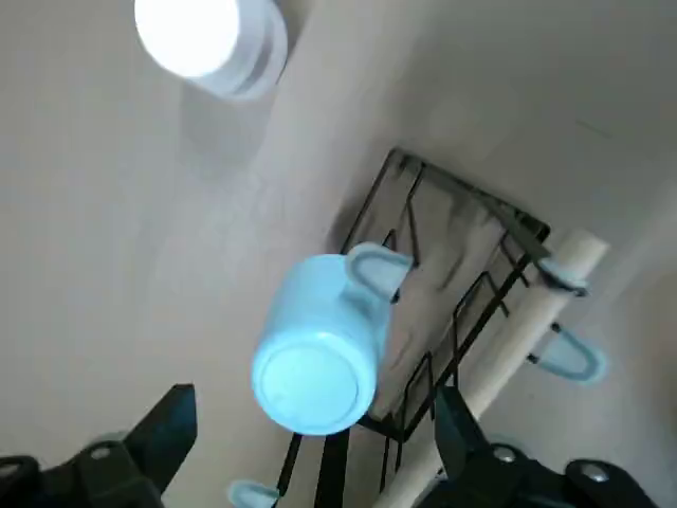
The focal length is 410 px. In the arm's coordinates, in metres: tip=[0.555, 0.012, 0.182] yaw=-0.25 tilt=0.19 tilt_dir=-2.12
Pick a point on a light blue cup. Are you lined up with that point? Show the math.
Light blue cup: pixel (318, 357)
Spot straight below the gripper: (324, 363)
Offset right in the picture ≈ -0.002 m
Offset up in the picture ≈ 0.003 m
Picture right, in the arm's axes = (cos(yaw), sin(yaw)) = (cos(-0.25), sin(-0.25)) = (0.969, -0.247)
Picture up, in the arm's axes = (-sin(yaw), cos(yaw)) = (0.247, 0.969)
Move = offset right × picture right + offset up × picture up = -0.002 × (0.969, -0.247) + 0.003 × (0.247, 0.969) = (-0.001, 0.003) m
New position = tip + move = (0.555, 0.012) + (-0.001, 0.003) = (0.554, 0.015) m
Length of the move = √((-0.001)² + 0.003²) = 0.003 m
Lined up (within 0.02 m)? 0.003 < 0.02, so yes
